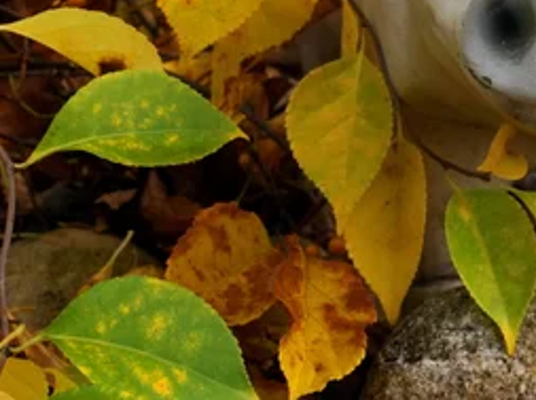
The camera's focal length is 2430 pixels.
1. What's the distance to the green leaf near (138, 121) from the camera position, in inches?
33.9 inches.
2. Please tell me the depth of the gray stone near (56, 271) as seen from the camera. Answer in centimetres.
106.1 centimetres.
